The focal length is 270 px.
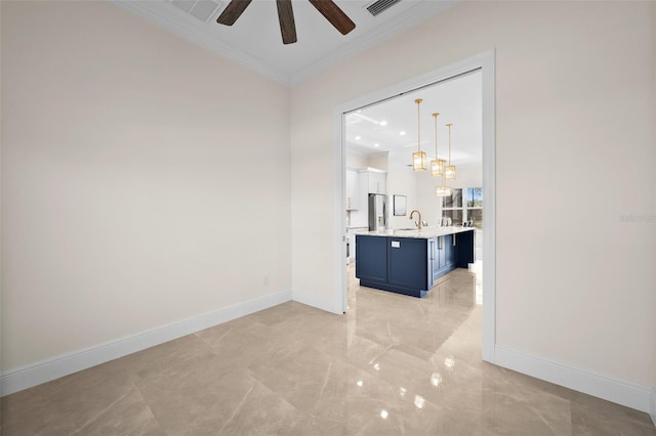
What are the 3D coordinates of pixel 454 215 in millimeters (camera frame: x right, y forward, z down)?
(4657, 9922, -94)

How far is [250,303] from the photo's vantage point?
11.1ft

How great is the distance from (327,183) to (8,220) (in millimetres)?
2752

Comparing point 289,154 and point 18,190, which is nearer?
point 18,190

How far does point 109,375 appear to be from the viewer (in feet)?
6.88

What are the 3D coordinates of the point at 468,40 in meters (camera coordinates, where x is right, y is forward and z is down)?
(1.20, 2.30, -1.52)

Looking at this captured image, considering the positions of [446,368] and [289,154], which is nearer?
[446,368]

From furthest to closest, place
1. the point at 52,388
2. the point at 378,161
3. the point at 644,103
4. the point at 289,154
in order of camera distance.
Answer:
the point at 378,161 → the point at 289,154 → the point at 52,388 → the point at 644,103

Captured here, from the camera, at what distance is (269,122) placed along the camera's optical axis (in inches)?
142

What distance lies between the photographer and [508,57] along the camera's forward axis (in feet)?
6.92

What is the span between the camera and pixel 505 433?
1.49 metres

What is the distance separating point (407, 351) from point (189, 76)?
349 cm

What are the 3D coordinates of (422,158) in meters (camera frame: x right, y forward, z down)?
(1.69, 4.81, -1.07)

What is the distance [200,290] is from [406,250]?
114 inches

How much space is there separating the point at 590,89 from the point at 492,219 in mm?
1043

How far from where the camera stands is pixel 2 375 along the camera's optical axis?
1.84 meters

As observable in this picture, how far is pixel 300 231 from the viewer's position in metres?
3.78

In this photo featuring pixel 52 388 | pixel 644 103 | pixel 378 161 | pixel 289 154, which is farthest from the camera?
pixel 378 161

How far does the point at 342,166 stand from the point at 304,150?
0.66m

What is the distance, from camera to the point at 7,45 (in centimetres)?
189

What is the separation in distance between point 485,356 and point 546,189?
1.41 metres

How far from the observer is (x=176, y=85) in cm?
276

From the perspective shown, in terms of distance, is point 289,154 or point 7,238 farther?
point 289,154
